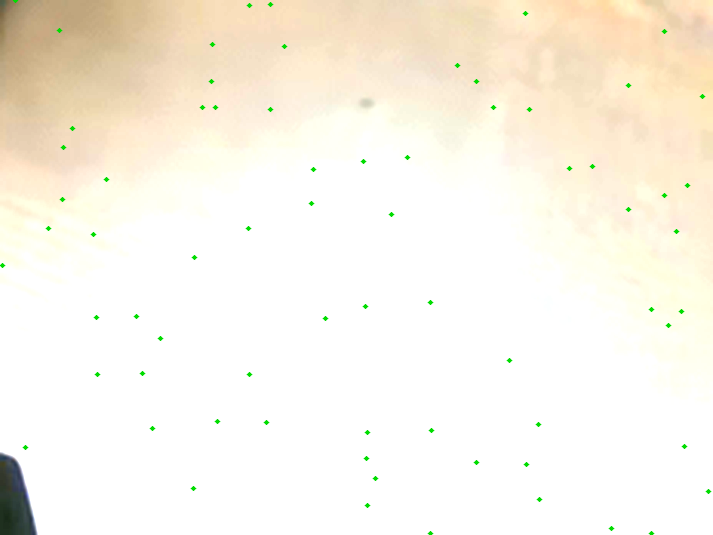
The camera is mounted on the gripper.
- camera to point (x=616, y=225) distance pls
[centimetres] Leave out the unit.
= 31.8
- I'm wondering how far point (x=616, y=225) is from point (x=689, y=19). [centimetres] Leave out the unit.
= 7.0
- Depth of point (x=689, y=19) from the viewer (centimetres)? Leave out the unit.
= 30.1
